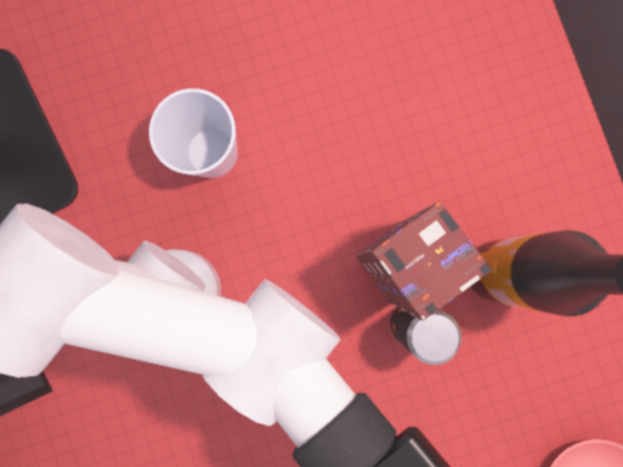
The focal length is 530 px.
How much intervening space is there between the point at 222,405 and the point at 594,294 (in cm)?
43.4

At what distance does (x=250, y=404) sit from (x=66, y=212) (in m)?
0.410

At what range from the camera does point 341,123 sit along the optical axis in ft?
2.174

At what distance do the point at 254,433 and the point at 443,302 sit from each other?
32.4 centimetres

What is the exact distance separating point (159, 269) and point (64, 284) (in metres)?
0.173

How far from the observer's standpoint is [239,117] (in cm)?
66.5

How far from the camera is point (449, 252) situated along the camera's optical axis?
450 millimetres

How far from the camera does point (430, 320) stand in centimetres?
51.4

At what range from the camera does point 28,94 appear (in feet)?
2.167

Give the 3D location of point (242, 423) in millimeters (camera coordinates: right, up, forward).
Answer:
(-85, -233, 642)

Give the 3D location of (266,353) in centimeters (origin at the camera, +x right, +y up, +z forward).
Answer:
(-3.3, -8.8, 38.4)

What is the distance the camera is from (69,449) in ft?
2.108

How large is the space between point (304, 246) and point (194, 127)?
0.196 m

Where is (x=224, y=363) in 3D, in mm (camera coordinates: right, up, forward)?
(-63, -94, 379)

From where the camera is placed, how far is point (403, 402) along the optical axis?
2.101 feet

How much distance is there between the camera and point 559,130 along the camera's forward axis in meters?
0.658

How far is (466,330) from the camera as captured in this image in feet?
2.115
